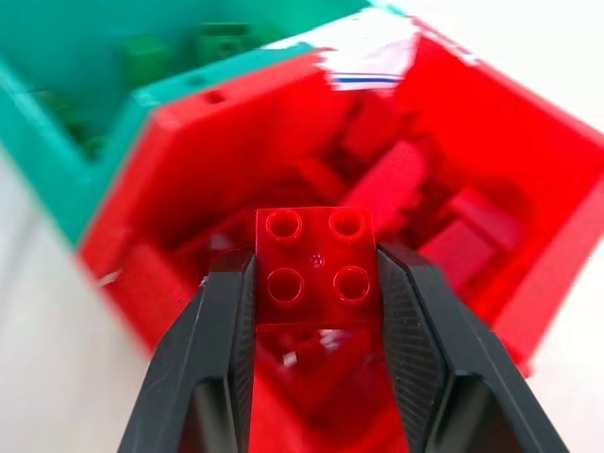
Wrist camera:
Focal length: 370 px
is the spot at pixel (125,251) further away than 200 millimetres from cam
Nope.
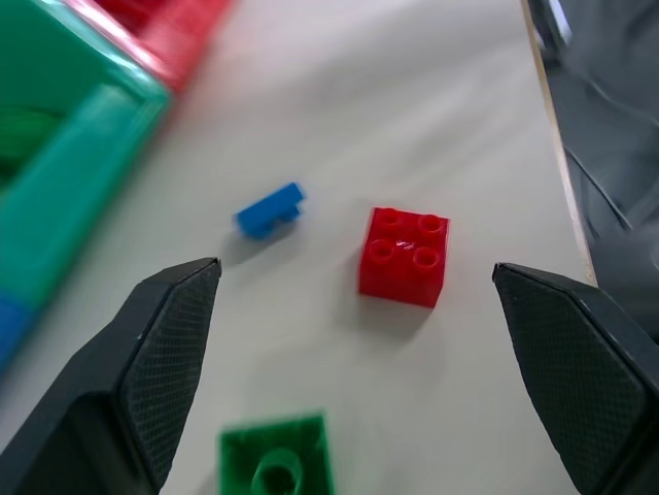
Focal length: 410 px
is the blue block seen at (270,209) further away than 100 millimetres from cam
Yep.
